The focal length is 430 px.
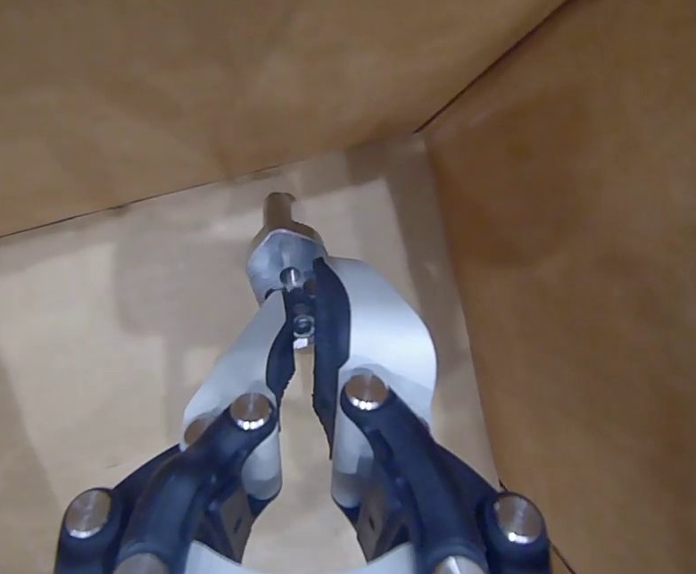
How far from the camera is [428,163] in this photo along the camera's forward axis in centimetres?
15.4

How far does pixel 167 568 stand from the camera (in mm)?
56

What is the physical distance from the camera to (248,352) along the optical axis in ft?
0.326

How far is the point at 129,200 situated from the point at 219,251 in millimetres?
34

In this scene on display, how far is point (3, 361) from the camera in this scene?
0.145 m

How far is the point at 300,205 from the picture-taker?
15.1cm

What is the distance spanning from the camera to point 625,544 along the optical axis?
97mm

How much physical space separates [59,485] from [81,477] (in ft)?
0.033

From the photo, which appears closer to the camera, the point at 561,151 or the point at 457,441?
the point at 561,151

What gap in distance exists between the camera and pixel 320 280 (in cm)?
11.5

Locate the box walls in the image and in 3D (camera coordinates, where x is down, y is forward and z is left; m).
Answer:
(609,267), at (-0.004, 0.078, -0.047)

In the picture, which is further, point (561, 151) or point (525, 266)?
point (525, 266)

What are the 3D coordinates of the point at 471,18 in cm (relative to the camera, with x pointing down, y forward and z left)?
(-4.3, 6.7, -1.9)

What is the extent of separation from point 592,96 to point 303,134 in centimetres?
6.9

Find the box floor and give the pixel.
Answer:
[55, 340]

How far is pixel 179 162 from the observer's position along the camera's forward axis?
0.109 metres

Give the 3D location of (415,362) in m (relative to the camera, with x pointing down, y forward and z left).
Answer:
(0.017, 0.094, -0.014)

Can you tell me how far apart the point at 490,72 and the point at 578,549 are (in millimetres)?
133

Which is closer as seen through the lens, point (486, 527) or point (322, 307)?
point (486, 527)
